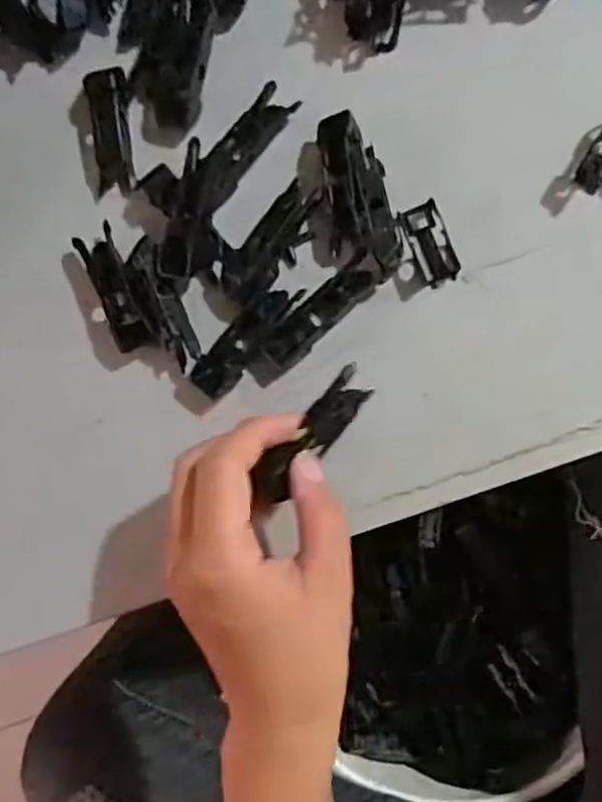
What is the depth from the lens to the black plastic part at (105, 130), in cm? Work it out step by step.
Opposite edges: (103, 69), (123, 193)
True span across the view: about 6.3 cm
Span in the image = sqrt((123 - 103)^2 + (193 - 69)^2) = 126 px
Focal length: about 710 px
Depth = focal length * true span / span in the image = 710 * 6.3 / 126 = 35.5 cm
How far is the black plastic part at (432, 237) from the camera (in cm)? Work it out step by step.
Opposite edges: (415, 207), (444, 282)
True span across the view: about 3.8 cm
Span in the image = sqrt((444 - 415)^2 + (282 - 207)^2) = 80 px
Depth = focal length * true span / span in the image = 710 * 3.8 / 80 = 33.7 cm
